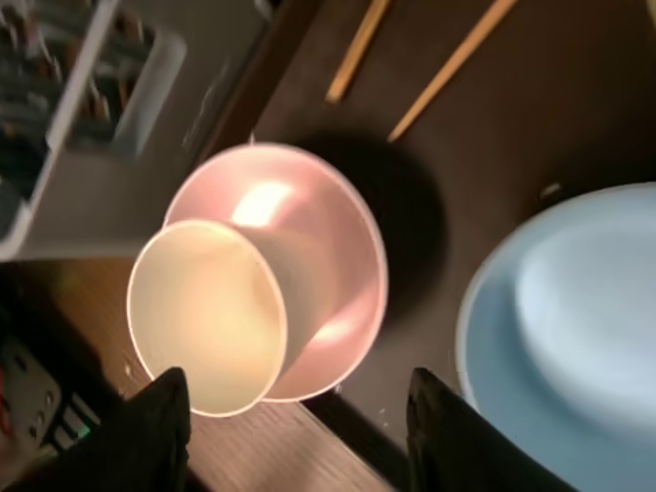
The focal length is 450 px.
Question: If the gripper wants to line up with the white cup, which way should it move laterally?
a) right b) left
Answer: b) left

Question: Across the image, toward the light-blue bowl at (611,328), which way does the white cup need to go? Left or right?
a) right b) left
Answer: a) right

